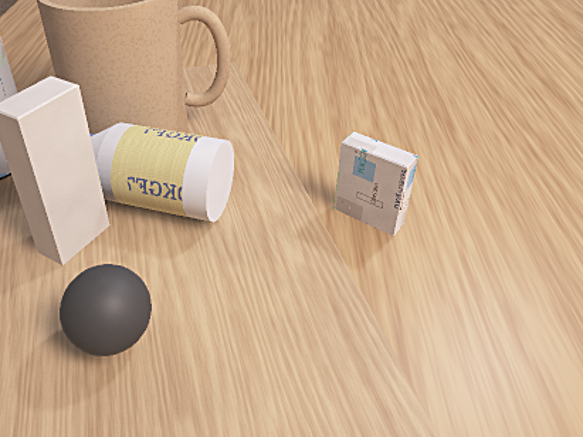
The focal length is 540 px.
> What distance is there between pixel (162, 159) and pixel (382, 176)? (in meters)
0.13 metres
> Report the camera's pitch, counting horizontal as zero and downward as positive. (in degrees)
42°
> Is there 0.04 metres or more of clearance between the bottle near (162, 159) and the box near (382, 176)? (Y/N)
Y
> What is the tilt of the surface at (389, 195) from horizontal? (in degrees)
90°
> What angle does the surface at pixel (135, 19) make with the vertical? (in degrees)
0°
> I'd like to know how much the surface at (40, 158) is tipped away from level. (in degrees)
90°
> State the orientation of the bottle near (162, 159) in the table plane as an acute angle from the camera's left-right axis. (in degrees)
14°
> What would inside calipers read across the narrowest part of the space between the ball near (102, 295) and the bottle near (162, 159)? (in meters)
0.06 metres
